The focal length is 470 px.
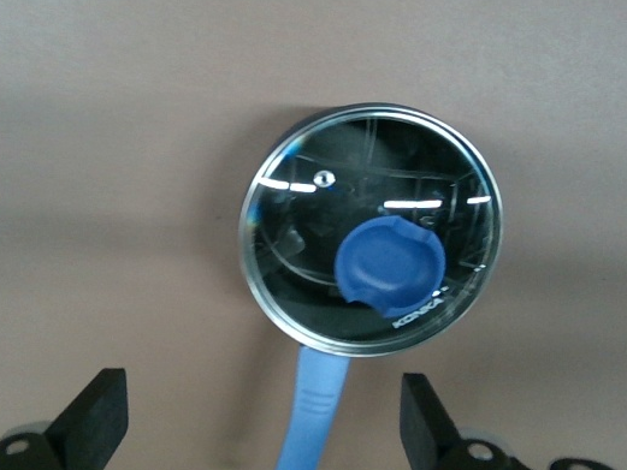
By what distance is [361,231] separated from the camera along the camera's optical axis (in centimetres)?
25.7

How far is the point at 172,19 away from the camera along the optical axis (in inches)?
13.11

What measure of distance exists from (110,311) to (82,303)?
0.024 m

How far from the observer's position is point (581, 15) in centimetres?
35.6

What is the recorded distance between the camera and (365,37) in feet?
1.143

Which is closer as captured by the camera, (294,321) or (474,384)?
(294,321)

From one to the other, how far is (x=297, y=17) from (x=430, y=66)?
0.353 ft

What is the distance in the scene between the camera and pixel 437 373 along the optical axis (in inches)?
17.43

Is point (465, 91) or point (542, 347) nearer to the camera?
point (465, 91)

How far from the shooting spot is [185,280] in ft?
1.300

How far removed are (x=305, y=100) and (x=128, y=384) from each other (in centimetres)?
29.8

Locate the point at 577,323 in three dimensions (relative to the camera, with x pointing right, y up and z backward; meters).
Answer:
(0.243, -0.082, -0.440)

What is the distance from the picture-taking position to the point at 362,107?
0.952 feet

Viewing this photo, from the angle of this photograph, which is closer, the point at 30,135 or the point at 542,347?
the point at 30,135

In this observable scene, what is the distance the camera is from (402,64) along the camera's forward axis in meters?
0.356

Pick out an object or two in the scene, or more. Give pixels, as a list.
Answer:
- clear glass lid (303,279)

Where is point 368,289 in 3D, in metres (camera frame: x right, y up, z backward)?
(0.031, -0.030, -0.267)

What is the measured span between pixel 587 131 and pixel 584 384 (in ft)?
0.799
